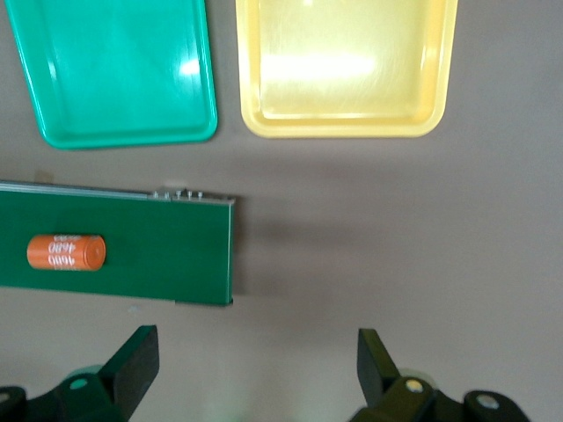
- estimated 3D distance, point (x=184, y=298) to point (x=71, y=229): 0.181m
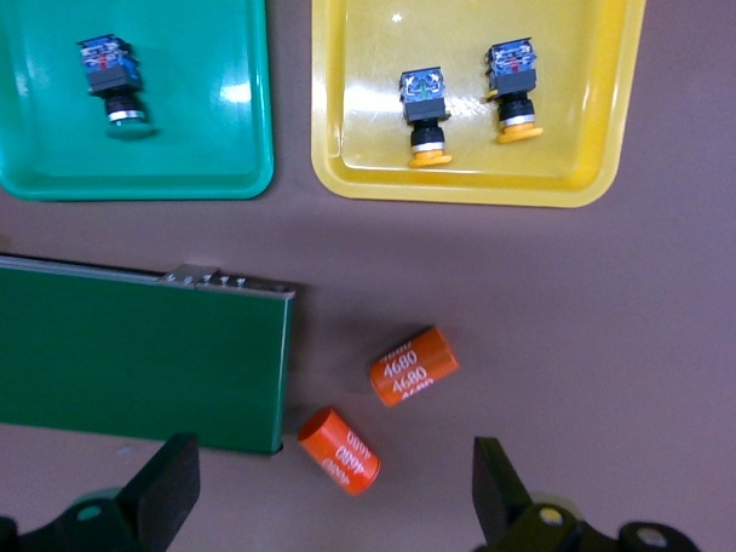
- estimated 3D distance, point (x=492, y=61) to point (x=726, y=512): 0.542m
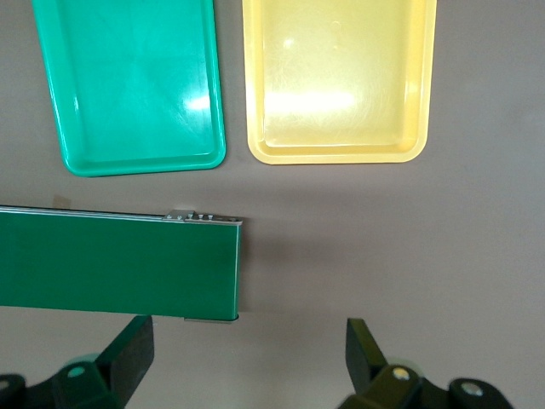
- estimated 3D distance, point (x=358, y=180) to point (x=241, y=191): 0.186m
